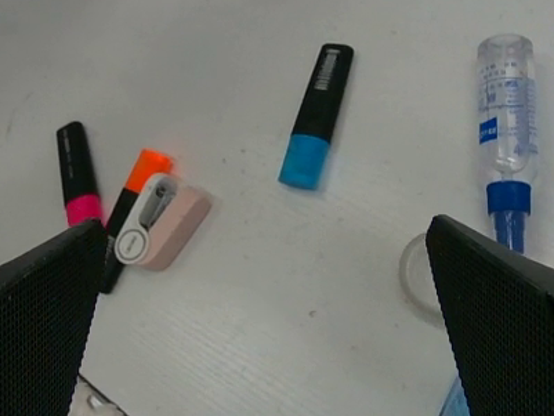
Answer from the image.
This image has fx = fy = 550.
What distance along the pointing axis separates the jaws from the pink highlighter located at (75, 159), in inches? 7
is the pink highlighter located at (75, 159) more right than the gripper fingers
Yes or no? no
